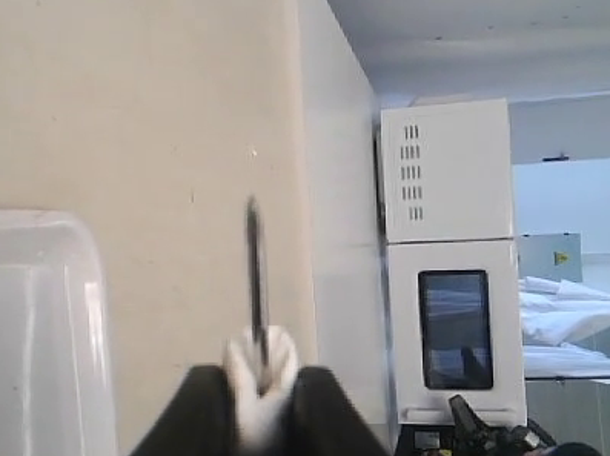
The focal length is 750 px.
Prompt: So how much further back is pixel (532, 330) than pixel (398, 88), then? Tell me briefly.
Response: Roughly 5.3 ft farther from the camera.

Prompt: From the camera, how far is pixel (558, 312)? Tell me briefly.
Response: Pixel (558, 312) sits about 11.3 ft away.

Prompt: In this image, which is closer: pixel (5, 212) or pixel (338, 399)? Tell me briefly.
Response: The nearer one is pixel (338, 399).

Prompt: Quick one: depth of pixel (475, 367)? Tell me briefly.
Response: Estimated at 4.6 ft.

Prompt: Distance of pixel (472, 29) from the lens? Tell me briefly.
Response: I'd say 5.0 ft.

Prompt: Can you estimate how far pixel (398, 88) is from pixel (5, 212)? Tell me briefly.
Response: Roughly 5.6 ft in a straight line.

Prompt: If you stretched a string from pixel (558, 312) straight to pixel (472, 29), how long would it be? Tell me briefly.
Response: Around 7.3 ft, point to point.

